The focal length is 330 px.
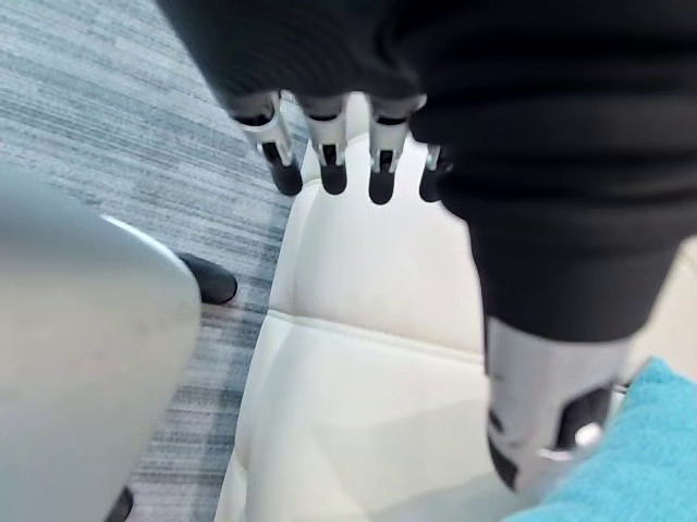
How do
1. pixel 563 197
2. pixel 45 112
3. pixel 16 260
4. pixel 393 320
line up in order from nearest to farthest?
pixel 563 197 < pixel 16 260 < pixel 393 320 < pixel 45 112

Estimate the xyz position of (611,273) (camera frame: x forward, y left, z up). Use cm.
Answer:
(5.0, -3.9, 0.0)

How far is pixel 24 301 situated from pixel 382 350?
21.3 centimetres

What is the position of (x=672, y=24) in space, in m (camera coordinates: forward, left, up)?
(0.035, -0.035, 0.027)

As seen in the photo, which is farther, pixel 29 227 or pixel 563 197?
pixel 29 227

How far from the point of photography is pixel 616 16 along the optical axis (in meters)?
0.031

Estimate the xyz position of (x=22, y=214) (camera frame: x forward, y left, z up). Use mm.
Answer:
(167, 172, 29)

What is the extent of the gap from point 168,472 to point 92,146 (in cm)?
52.8

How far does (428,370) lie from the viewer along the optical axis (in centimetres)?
24.5

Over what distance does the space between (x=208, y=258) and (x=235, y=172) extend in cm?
16.2

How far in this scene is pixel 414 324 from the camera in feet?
0.829

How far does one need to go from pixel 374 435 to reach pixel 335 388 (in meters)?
0.045

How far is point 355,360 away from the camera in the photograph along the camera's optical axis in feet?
0.864

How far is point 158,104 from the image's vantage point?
552 millimetres

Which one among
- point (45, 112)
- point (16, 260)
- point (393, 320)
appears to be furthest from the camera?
point (45, 112)

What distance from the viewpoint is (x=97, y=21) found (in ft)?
1.744

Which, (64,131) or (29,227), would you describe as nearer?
(29,227)

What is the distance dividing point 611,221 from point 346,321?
24.7 cm

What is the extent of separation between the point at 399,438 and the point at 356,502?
2.03 inches

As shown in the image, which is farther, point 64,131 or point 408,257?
point 64,131

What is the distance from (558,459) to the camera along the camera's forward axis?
0.254ft

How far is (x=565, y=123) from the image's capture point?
0.120 ft

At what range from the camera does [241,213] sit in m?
0.587
